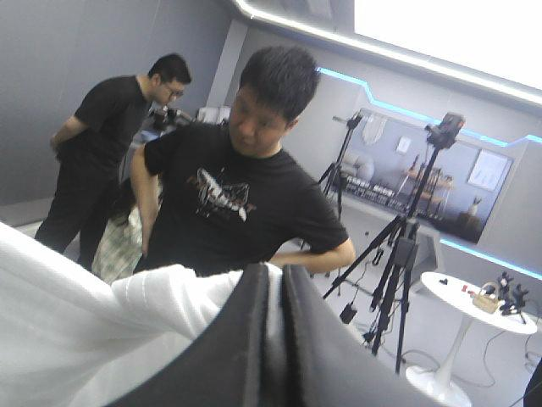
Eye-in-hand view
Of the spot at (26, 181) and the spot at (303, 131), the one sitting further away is the spot at (303, 131).
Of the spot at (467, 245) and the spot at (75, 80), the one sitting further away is the spot at (467, 245).
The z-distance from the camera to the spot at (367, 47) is 4.52 metres.
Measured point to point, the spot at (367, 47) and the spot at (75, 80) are 2.95 metres apart.
